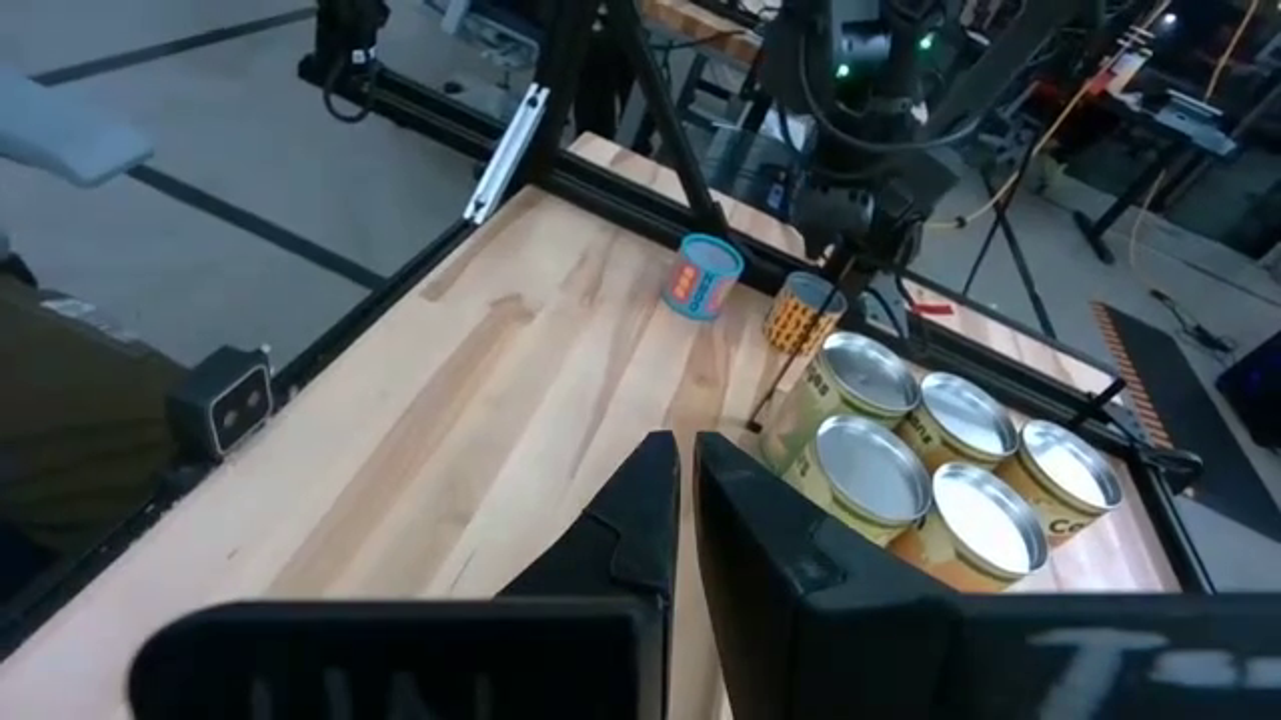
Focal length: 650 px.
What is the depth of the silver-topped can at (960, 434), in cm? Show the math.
Real size ≈ 5.8 cm
Edges: (921, 395), (993, 467)
Size in the image = √((993 - 921)² + (467 - 395)²) = 102 px
Depth = focal length · real size / size in the image = 650 · 5.8 / 102 = 37.0 cm
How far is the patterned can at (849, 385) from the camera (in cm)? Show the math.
Real size ≈ 9.4 cm
Edges: (770, 419), (903, 363)
Size in the image = √((903 - 770)² + (419 - 363)²) = 144 px
Depth = focal length · real size / size in the image = 650 · 9.4 / 144 = 42.4 cm
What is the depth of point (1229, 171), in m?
3.827
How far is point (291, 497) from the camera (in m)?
0.370
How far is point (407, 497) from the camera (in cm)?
39.6
